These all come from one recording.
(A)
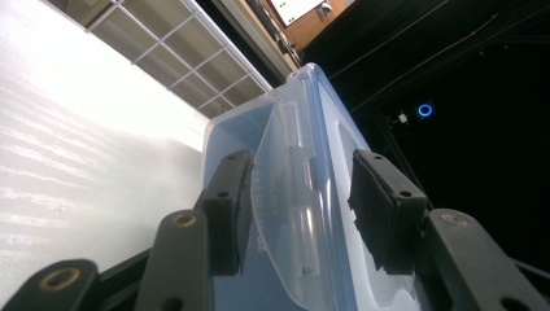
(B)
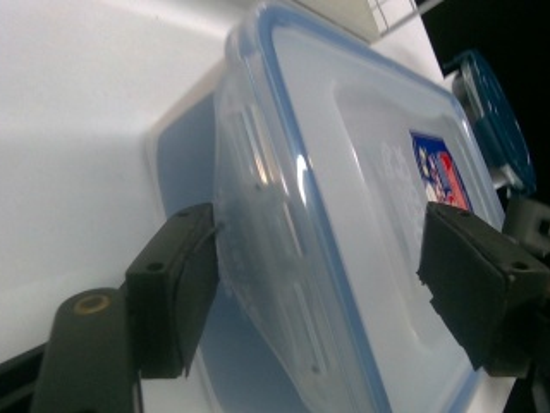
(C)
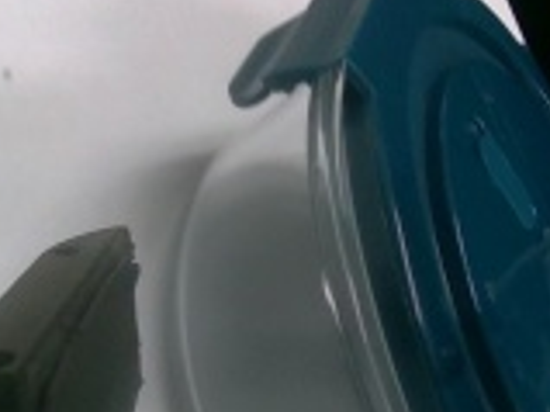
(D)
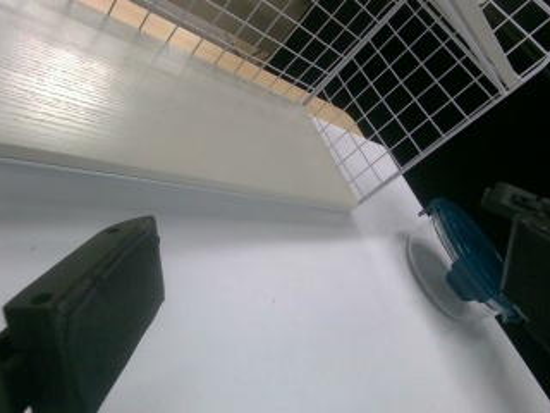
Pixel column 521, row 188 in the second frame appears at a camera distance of 0.346 m.
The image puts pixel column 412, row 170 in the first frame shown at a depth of 1.220 m.
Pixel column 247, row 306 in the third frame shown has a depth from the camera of 0.174 m.
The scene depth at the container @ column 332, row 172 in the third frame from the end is 0.095 m.
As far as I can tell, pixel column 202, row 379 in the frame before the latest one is 0.163 m from the camera.
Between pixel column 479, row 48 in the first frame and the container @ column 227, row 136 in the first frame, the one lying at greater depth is pixel column 479, row 48 in the first frame.
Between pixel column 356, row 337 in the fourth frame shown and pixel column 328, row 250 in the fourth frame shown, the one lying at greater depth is pixel column 328, row 250 in the fourth frame shown.
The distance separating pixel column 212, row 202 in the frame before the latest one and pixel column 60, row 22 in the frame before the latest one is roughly 0.053 m.
